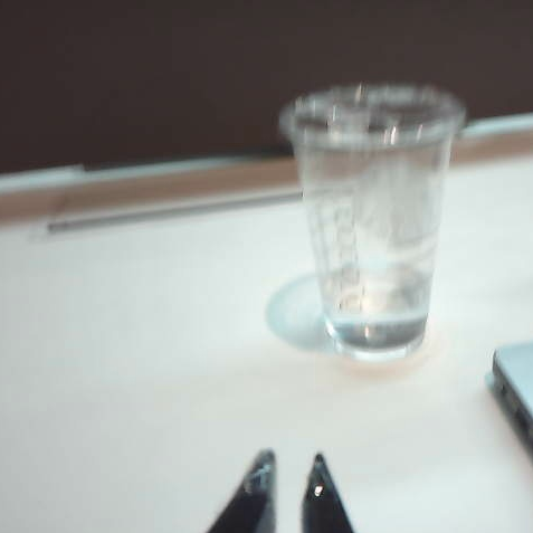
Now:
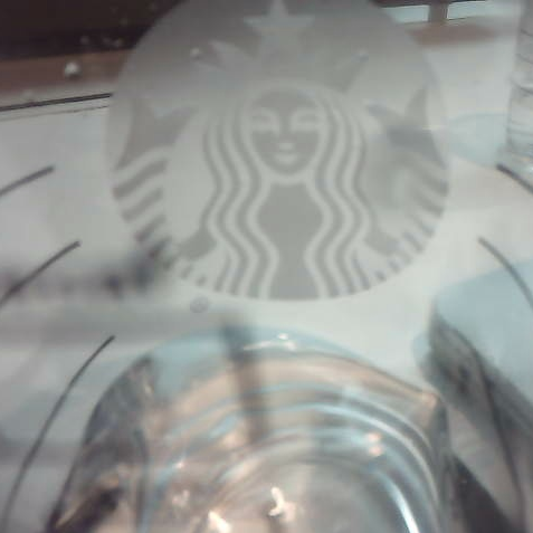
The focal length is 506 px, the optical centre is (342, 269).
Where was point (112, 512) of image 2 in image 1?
on the gripper
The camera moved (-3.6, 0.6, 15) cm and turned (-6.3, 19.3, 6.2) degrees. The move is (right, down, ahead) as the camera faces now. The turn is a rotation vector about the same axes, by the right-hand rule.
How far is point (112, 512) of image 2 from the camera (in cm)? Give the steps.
Same point in image 1: it moves with the camera, so can't triangulate
Depth by eye ≈ 8.2 cm
